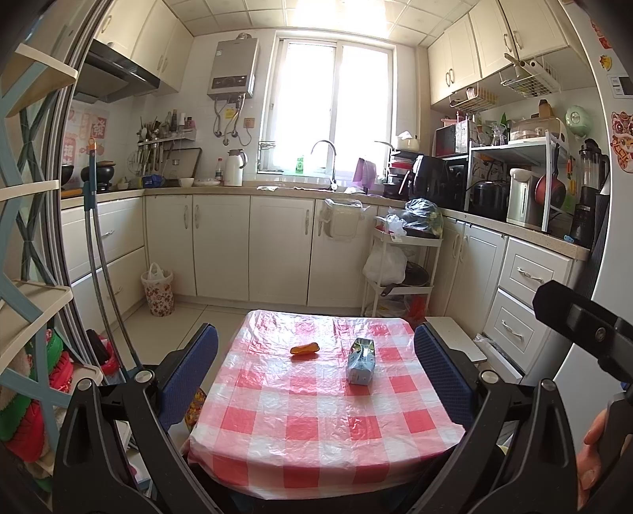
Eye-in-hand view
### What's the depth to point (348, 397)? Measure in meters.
It's about 0.423 meters away.

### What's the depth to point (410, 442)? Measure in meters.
It's about 0.301 meters away.

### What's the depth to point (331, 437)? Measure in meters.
It's about 0.324 meters away.

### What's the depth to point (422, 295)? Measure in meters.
It's about 1.322 meters away.

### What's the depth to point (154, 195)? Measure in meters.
It's about 1.272 meters away.

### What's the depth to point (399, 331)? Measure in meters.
It's about 0.669 meters away.

